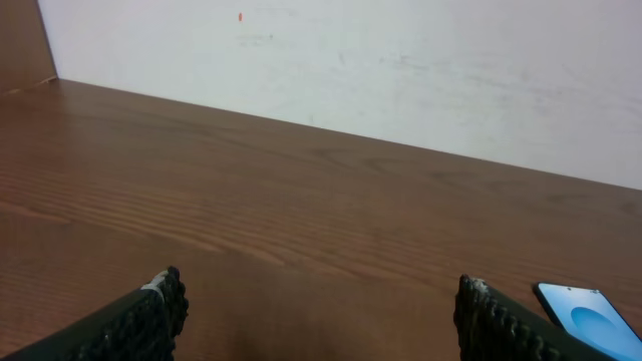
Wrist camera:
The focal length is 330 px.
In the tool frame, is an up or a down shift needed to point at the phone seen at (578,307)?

down

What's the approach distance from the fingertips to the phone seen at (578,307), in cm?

16.2 cm

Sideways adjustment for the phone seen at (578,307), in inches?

9.9 in to the right

